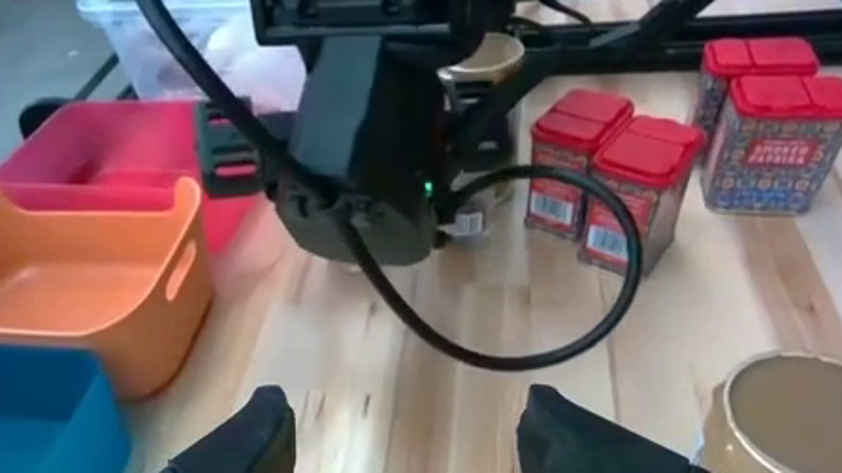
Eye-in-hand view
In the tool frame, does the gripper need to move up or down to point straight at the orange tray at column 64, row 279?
Down

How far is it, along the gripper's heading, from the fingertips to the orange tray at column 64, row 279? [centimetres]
35.5 cm

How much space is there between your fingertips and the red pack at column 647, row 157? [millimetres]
318 mm

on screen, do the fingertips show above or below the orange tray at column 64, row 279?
Below

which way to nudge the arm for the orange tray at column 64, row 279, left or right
Left

